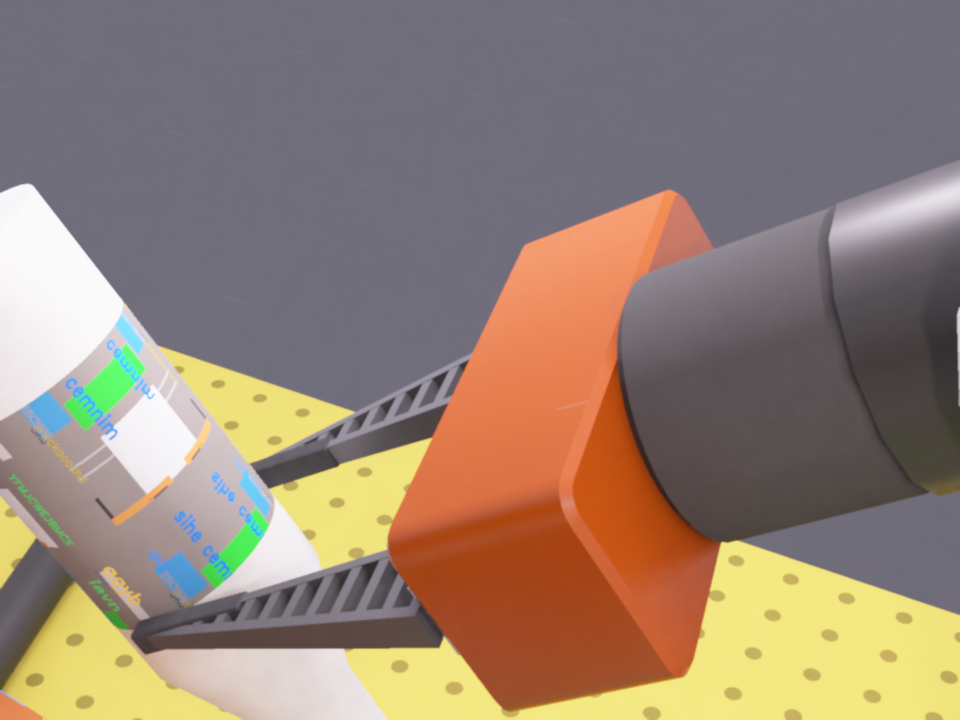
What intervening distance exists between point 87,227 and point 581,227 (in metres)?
1.88

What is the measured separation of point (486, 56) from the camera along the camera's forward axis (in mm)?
2700

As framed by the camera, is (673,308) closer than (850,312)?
No

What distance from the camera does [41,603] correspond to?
69.2 centimetres

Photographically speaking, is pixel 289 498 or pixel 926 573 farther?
pixel 926 573

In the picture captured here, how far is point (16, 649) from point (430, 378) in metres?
0.30

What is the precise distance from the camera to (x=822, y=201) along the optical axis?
91.13 inches

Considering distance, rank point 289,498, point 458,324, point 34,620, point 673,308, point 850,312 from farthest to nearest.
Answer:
point 458,324 → point 289,498 → point 34,620 → point 673,308 → point 850,312

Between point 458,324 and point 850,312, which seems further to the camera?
point 458,324

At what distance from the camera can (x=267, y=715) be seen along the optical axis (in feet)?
1.55

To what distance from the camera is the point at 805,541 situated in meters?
1.71

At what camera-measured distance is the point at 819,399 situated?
0.33 m

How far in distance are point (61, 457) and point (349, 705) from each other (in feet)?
0.42

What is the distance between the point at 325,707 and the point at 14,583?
0.871 ft

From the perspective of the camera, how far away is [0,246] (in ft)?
1.32

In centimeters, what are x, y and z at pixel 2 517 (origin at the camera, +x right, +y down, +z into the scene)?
(-23.4, 7.7, 77.0)

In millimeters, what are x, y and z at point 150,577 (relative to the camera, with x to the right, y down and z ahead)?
(-91, 60, 437)

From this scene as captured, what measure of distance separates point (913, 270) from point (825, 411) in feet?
0.12

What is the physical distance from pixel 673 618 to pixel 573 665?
0.03 m

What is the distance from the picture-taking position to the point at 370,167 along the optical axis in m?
2.37

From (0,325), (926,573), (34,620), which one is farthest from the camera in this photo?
(926,573)

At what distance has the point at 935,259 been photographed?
0.32 m

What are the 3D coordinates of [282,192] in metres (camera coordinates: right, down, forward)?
(-0.289, -0.245, 2.302)
